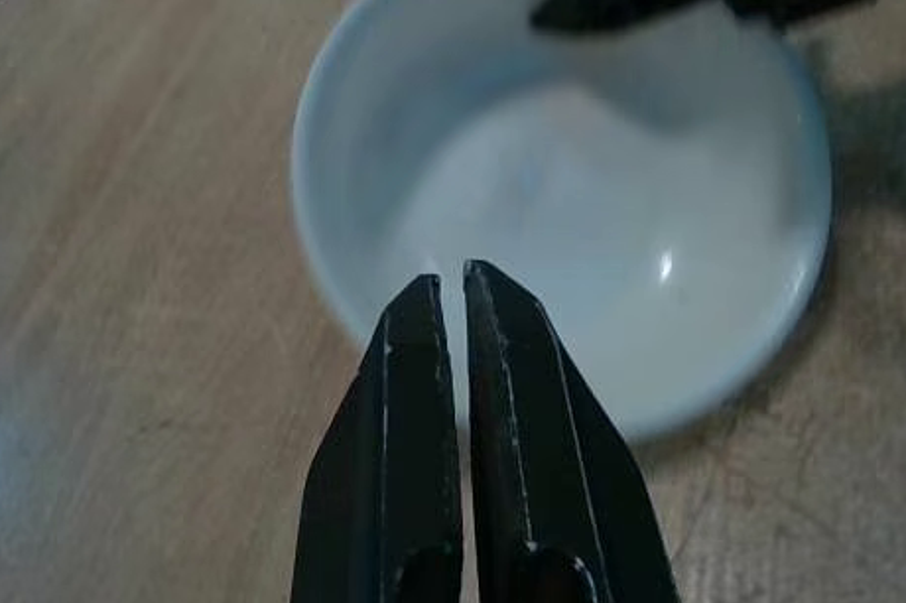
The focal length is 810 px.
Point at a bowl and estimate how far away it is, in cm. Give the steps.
Pixel: (641, 174)
Edge pixels: (342, 20), (777, 349)
Span in the image = √((777 − 342)² + (349 − 20)²) = 545 px
Real span ≈ 14.7 cm
Distance from the camera = focal length × real span ÷ span in the image = 810 × 14.7 ÷ 545 = 21.8 cm
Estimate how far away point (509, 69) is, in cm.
25.2
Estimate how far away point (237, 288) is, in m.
0.300
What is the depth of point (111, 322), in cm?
31.3
